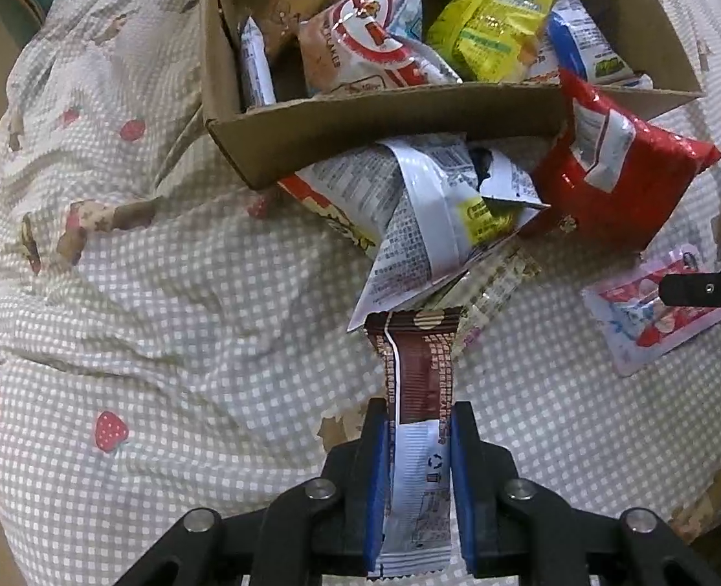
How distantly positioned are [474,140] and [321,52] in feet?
0.316

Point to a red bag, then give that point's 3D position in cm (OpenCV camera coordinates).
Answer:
(622,180), at (11.7, -5.3, 14.8)

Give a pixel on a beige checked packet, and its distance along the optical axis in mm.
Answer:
[496,285], 198 mm

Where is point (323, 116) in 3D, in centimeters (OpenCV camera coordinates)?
(-1.7, -7.1, 15.1)

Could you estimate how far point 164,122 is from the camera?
0.772 ft

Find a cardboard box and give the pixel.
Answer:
(388,133)

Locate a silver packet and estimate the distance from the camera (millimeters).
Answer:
[422,228], 147 millimeters

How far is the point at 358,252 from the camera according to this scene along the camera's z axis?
7.94 inches

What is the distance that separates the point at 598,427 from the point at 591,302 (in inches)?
2.86

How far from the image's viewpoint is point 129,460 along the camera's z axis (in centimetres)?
17.9

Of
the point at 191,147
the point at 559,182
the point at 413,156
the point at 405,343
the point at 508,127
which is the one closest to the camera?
the point at 405,343

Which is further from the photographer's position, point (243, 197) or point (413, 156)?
point (243, 197)

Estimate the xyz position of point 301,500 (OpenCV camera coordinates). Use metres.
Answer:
(-0.014, 0.043, 0.075)

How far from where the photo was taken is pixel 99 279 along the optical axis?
193 millimetres

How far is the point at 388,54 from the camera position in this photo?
16.1 centimetres

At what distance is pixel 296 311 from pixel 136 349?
0.308ft

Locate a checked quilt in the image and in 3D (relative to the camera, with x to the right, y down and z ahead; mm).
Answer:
[206, 298], at (-80, 2, 196)

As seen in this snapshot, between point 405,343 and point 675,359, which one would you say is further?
point 675,359

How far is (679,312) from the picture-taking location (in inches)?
7.70

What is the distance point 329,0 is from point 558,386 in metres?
0.257

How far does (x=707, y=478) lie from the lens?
0.485ft

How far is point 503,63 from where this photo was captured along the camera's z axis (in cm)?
17.6
